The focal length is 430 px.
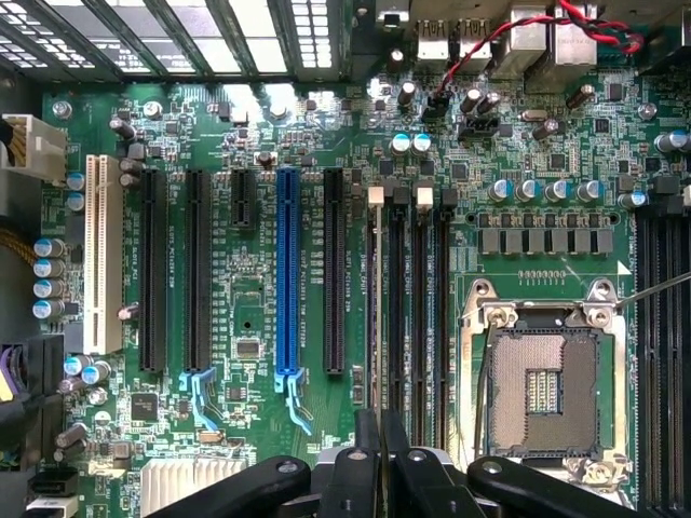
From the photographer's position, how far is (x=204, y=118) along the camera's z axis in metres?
0.198

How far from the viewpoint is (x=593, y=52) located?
0.168 meters

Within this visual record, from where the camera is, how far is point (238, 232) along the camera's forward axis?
19.7cm

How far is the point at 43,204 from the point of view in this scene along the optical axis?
19.6 cm

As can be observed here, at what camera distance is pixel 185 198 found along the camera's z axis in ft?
0.640

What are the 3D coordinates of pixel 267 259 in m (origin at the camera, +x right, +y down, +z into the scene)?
(-0.036, -0.002, 0.197)

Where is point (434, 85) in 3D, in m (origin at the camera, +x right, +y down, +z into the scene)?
(0.042, -0.083, 0.197)

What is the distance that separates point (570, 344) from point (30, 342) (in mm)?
238

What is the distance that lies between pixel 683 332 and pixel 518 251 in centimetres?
8.7

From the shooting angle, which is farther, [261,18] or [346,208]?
[346,208]

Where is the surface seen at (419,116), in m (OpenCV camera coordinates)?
(0.035, -0.069, 0.198)

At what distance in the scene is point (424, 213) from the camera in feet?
0.607

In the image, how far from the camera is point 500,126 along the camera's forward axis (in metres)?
0.197

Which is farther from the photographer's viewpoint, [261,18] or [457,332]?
[457,332]

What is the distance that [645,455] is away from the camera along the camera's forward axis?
0.194 meters

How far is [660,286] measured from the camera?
0.557 feet

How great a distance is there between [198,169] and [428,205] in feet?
0.333

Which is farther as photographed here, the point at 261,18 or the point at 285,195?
the point at 285,195

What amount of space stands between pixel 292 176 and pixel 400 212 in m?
0.050

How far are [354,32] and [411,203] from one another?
0.078 meters

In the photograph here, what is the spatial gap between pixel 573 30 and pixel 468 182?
2.82 inches
